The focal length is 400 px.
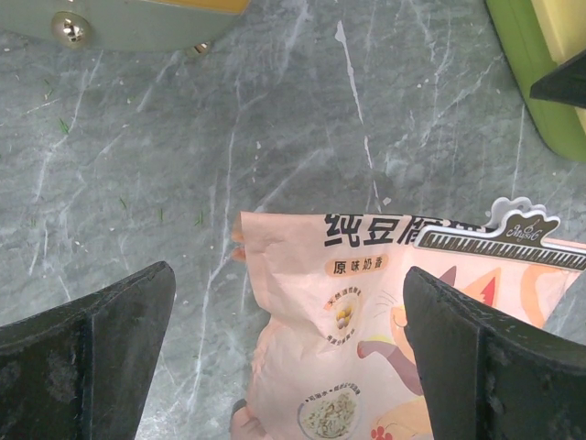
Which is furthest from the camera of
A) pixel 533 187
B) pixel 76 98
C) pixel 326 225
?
pixel 533 187

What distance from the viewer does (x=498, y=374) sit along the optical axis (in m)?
0.07

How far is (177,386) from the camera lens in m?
0.32

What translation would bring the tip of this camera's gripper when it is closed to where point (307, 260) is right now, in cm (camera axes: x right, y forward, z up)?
(1.0, 8.7, -0.6)

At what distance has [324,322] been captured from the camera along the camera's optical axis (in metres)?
0.24

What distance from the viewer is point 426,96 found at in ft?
1.27

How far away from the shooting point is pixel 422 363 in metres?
0.12

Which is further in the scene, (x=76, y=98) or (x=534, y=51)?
(x=534, y=51)

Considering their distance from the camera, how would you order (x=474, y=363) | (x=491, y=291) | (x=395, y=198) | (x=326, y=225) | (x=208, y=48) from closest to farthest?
(x=474, y=363), (x=326, y=225), (x=491, y=291), (x=208, y=48), (x=395, y=198)

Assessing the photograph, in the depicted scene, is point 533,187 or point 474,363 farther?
point 533,187

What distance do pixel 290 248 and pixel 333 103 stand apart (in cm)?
18.6

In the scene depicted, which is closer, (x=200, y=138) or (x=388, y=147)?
(x=200, y=138)

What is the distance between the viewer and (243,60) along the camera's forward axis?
0.35 m

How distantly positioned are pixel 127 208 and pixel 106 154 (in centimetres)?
4.6

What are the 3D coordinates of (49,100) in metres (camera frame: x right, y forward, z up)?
(-0.190, 0.313, 0.093)

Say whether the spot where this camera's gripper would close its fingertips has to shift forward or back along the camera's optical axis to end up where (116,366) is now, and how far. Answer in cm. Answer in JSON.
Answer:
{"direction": "back", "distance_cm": 4.4}

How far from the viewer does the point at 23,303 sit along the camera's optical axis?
29.7cm

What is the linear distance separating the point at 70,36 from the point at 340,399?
0.30 metres

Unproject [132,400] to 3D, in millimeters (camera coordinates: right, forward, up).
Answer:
(-47, 115, -52)

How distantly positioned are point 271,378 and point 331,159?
19.3 centimetres

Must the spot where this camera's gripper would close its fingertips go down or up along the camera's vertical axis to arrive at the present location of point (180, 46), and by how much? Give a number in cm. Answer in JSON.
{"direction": "up", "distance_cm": 14.8}

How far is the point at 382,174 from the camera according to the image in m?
0.37

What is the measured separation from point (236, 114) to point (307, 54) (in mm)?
89

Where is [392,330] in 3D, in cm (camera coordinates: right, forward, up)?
(7.1, 28.0, -7.9)

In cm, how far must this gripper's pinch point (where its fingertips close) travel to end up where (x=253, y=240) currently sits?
8.7

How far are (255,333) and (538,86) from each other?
327 millimetres

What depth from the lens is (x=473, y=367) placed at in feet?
0.28
